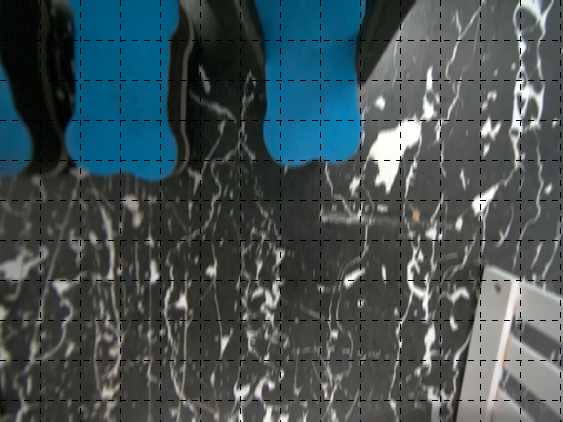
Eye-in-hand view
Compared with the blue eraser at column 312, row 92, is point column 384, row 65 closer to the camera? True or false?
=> false
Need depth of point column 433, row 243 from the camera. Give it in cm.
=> about 14.5 cm
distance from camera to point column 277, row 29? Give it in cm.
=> about 7.9 cm
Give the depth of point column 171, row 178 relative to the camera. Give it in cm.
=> about 12.6 cm
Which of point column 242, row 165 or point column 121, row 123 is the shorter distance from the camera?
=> point column 121, row 123
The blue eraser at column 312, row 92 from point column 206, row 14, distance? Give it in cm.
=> about 3.7 cm
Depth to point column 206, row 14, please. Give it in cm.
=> about 6.4 cm
